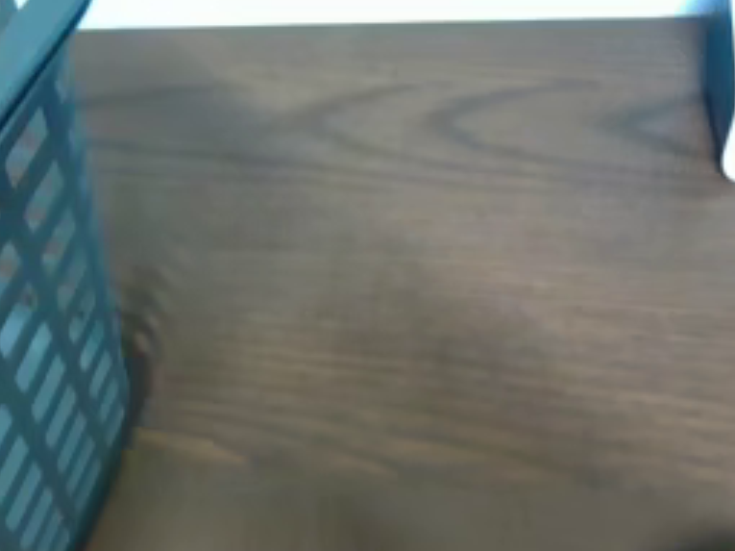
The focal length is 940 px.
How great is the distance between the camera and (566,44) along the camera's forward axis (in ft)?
2.171

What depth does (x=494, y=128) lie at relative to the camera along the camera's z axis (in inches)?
24.31

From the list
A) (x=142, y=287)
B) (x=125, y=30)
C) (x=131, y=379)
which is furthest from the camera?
(x=125, y=30)

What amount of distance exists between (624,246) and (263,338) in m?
0.209

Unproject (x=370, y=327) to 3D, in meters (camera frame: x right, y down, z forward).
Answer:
(0.000, 0.029, 0.526)

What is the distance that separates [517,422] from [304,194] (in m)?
0.197

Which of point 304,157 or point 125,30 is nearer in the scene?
point 304,157

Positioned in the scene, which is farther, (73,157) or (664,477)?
(664,477)

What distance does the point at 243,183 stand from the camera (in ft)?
1.952

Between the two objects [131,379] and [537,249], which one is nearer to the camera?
[131,379]

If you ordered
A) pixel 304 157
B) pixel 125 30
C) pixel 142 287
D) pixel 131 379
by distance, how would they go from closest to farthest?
pixel 131 379 → pixel 142 287 → pixel 304 157 → pixel 125 30

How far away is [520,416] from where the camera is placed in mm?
491

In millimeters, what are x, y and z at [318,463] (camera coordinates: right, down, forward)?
(-26, 96, 475)

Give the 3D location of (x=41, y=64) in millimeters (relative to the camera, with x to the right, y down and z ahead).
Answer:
(-88, -57, 249)

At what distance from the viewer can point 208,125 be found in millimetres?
629

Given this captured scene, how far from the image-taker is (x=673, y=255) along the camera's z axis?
55.3cm

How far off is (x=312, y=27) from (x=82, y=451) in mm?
394

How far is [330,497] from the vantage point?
46.4cm

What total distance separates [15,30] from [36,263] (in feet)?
0.276

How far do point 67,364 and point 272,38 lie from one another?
38.7 centimetres

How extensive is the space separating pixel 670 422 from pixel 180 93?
0.378 m

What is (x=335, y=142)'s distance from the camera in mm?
615

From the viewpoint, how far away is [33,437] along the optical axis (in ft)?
1.084
